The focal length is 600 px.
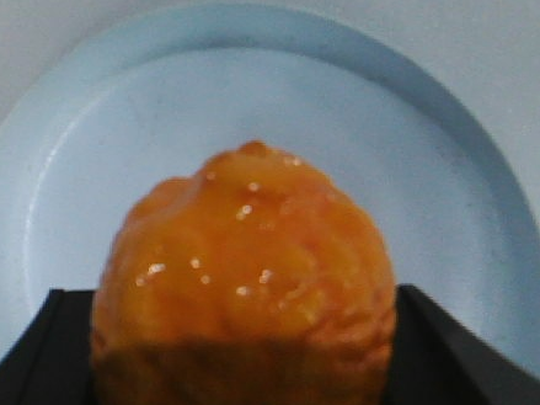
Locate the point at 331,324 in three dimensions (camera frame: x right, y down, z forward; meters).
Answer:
(0.008, 0.017, 0.085)

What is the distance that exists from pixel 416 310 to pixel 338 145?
91 mm

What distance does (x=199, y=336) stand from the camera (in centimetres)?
8.0

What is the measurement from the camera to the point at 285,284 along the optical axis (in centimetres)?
8.3

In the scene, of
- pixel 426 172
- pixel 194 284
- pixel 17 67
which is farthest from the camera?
pixel 17 67

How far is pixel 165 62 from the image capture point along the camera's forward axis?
7.70 inches

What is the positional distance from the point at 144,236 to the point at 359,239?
0.033m

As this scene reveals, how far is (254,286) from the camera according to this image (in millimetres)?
81

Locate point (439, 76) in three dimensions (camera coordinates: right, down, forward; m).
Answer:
(0.049, -0.037, 0.180)

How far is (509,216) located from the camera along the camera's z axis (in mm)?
181

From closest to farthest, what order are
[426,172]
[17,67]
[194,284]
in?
[194,284]
[426,172]
[17,67]

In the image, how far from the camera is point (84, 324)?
9.8 centimetres

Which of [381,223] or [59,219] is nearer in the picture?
[381,223]

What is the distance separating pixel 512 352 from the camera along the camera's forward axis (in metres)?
0.188

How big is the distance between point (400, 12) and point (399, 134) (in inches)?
1.40

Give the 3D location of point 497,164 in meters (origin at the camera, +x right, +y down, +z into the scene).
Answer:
(0.064, -0.011, 0.178)

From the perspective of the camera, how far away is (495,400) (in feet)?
0.266

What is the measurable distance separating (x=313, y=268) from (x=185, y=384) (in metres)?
0.023

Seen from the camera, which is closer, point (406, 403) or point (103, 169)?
point (406, 403)

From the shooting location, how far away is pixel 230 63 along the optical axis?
0.191 m

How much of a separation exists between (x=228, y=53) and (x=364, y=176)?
0.190 feet

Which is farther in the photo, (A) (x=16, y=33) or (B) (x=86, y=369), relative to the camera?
(A) (x=16, y=33)

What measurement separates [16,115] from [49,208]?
1.39 inches
